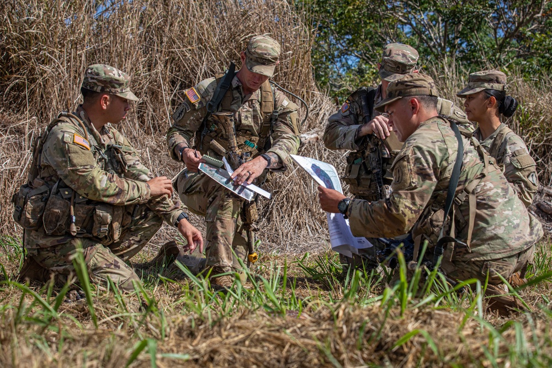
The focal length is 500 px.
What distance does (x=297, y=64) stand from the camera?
6.71 meters

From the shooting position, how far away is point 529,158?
408 centimetres

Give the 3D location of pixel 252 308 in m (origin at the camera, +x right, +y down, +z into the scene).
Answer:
(-0.12, 0.65, 2.64)

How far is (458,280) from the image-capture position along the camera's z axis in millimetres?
3033

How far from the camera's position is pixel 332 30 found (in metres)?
10.9

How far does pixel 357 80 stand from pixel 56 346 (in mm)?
7739

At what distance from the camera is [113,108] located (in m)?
3.68

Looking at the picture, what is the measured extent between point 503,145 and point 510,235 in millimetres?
1358

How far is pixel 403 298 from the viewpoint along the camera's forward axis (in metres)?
2.22

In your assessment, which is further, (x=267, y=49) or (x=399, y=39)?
(x=399, y=39)

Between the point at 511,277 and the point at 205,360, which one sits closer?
the point at 205,360

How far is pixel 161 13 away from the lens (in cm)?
662

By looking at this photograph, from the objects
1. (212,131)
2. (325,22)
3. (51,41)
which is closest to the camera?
(212,131)

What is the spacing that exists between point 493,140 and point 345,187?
2598mm

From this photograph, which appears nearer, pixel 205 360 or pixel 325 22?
pixel 205 360

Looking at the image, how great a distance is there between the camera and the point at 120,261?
3.71m

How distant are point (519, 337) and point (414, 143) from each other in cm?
127

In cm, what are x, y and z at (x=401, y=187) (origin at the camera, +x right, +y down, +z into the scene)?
(72, 2, 289)

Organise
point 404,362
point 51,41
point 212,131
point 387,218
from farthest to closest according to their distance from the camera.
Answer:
point 51,41 → point 212,131 → point 387,218 → point 404,362

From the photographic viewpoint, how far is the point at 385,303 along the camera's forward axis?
2283mm

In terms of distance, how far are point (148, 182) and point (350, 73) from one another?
6476 mm

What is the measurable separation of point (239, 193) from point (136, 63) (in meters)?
3.34

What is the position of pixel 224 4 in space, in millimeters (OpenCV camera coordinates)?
(-700, -2459, 6914)
